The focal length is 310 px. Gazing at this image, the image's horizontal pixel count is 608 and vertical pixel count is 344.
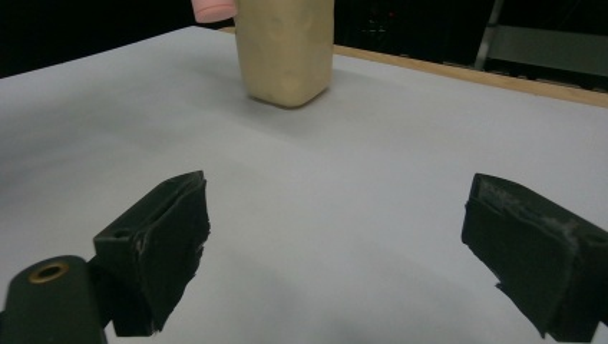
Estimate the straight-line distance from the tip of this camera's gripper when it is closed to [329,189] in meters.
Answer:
0.121

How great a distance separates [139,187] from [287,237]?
0.421 feet

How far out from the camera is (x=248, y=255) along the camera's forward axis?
18.9 cm

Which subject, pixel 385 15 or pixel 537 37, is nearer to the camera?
pixel 537 37

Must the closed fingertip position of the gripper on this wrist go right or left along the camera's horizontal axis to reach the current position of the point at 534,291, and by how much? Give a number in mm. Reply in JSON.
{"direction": "right", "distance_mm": 42}

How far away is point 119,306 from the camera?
0.063 meters

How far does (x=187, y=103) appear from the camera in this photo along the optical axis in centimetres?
35.3

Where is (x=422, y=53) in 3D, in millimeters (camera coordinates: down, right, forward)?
(-650, 654, 1709)

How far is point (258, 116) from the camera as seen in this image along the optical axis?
0.324 metres

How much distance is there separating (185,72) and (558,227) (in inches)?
17.73

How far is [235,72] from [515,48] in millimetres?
1521

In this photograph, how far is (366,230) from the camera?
0.201 metres

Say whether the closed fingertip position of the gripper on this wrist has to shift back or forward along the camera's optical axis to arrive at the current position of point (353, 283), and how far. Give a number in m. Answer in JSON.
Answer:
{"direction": "forward", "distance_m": 0.060}

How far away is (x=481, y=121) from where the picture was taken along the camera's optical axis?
30.3cm

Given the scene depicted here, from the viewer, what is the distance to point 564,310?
0.062 m

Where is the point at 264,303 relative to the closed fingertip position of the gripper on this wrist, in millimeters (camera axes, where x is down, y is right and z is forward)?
(63, -29, 53)

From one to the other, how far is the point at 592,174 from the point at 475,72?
0.856 ft

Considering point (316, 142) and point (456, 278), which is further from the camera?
point (316, 142)

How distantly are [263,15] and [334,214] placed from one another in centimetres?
19.0

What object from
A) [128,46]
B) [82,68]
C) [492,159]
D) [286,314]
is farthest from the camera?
[128,46]

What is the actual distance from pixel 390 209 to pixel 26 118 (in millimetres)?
394

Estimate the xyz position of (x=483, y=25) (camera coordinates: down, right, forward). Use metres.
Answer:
(-0.686, 0.844, 1.446)

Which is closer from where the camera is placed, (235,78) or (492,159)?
(492,159)

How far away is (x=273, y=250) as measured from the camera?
0.192 m

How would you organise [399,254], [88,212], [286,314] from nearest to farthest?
[286,314] → [399,254] → [88,212]

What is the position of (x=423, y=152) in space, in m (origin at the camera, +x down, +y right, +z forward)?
(-0.016, 0.102, 0.265)

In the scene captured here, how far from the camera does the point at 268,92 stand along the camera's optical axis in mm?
327
